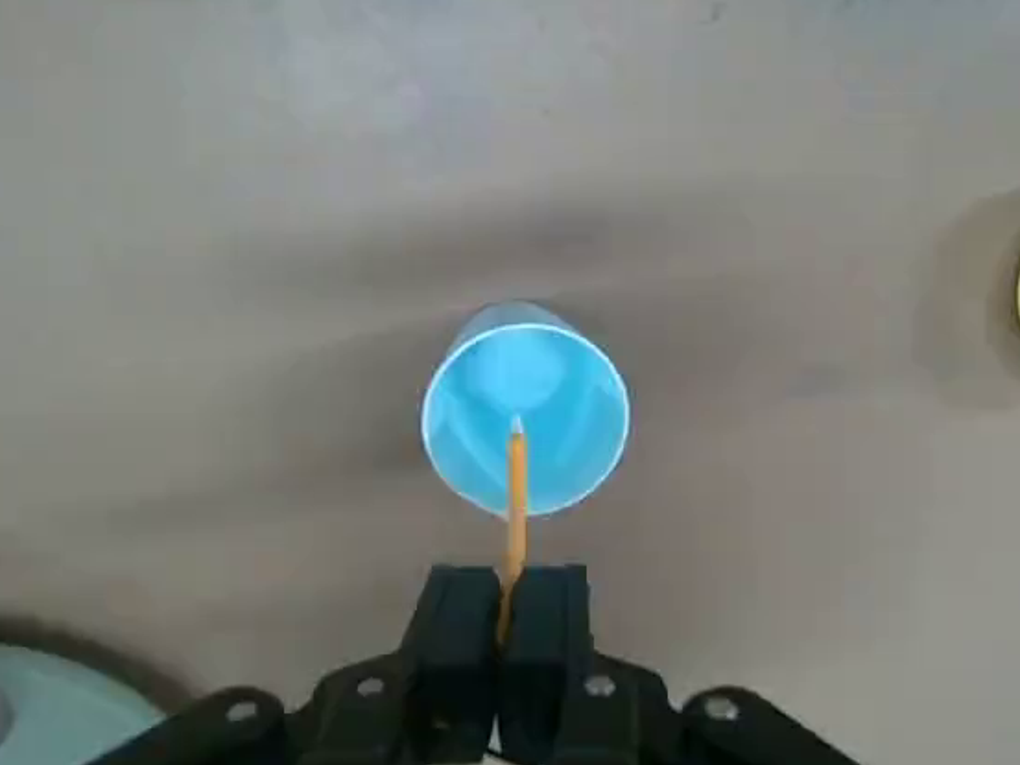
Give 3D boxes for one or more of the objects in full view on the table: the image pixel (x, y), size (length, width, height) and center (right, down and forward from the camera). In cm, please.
- blue cup: [511, 360], [7.6, 7.4, 7.8], [0.3, 0.4, 30.6] cm

